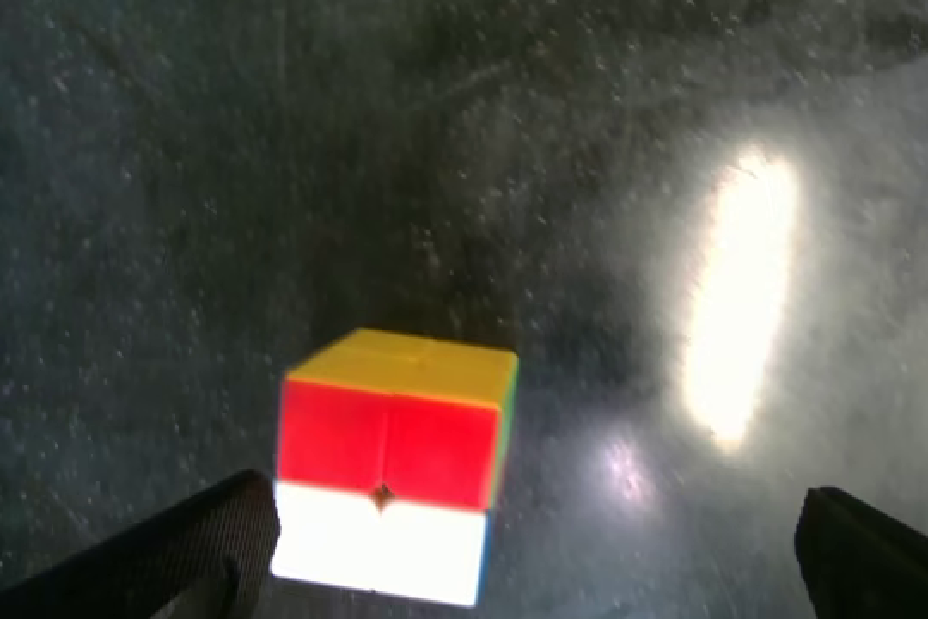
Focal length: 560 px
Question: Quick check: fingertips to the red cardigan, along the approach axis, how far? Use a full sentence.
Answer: This image doesn't seem to have a red cardigan in it.

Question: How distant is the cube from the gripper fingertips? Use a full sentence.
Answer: From the fingertips, the distance to the cube comes to 0.047m.

